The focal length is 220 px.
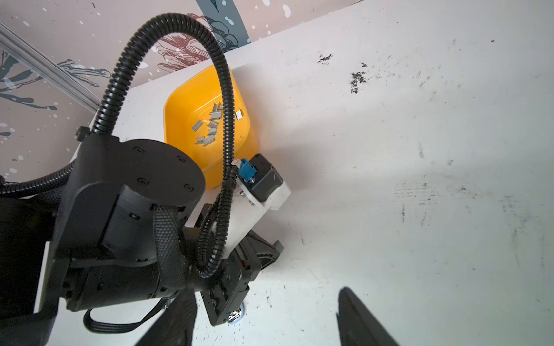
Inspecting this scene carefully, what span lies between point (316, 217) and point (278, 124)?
180mm

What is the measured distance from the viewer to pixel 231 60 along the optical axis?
1.849ft

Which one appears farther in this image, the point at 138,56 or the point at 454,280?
the point at 454,280

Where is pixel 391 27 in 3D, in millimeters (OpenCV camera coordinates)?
(209, -250, 416)

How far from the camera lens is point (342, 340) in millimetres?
91

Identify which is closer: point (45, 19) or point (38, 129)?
point (45, 19)

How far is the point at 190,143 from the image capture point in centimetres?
46.4

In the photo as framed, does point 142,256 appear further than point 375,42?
No

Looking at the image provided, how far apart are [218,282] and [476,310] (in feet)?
0.807

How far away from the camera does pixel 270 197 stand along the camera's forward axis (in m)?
0.216

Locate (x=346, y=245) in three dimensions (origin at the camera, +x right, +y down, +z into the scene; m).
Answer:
(0.086, 0.085, 0.282)

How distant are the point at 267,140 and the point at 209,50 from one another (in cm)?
25.5

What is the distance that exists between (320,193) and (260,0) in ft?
1.524

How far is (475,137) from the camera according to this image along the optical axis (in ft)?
0.940

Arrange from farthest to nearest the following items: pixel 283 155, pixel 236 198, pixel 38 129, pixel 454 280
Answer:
pixel 38 129
pixel 283 155
pixel 454 280
pixel 236 198

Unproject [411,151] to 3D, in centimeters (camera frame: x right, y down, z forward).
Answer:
(17.9, -2.6, 30.5)

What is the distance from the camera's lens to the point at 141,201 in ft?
0.371

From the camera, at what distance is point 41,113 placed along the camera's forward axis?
644 millimetres

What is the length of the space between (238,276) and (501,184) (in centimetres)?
29.7

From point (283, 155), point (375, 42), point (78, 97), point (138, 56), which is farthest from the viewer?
point (78, 97)

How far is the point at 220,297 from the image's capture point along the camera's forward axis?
0.668ft

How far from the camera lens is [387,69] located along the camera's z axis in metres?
0.378

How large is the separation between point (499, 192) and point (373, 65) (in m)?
0.251
